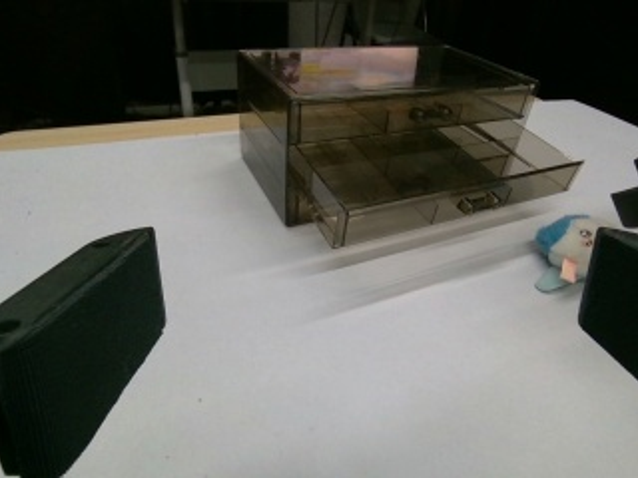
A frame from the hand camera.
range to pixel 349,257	0.325 meters
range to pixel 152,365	0.240 meters
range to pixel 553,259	0.318 meters
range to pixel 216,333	0.260 meters
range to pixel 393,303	0.289 meters
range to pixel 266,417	0.219 meters
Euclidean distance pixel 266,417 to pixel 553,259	0.239 meters
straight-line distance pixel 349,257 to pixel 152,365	0.152 meters
